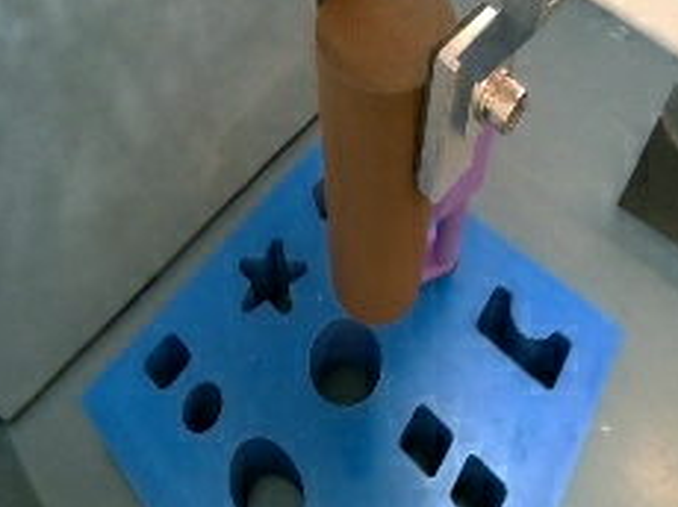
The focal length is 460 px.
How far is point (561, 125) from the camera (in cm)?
43.9
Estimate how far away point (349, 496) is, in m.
0.234
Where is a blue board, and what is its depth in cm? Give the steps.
Position in the image: (458, 464)
Opposite edges: (153, 322), (561, 499)
Size in pixels = √((561 - 153)² + (499 - 322)²) = 445 px
True size ≈ 24.2 cm
Depth = focal length · true size / size in pixels = 460 · 24.2 / 445 = 25.0 cm
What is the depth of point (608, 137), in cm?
43.0
